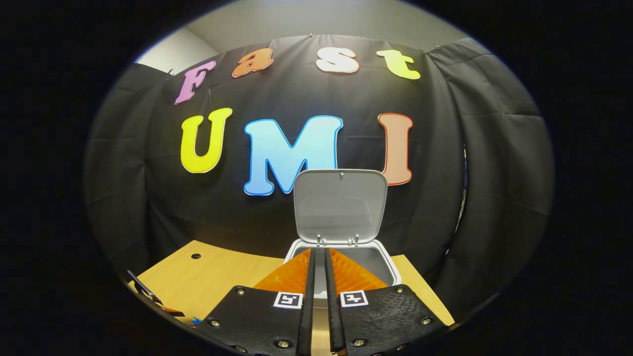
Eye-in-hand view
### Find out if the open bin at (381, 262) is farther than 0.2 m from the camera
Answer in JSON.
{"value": true}

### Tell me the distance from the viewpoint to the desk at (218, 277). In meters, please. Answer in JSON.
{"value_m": 0.394}

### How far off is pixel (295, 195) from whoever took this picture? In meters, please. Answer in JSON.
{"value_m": 0.318}

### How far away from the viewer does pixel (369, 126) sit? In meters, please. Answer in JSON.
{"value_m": 0.514}

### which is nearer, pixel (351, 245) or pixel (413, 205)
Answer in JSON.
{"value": "pixel (351, 245)"}

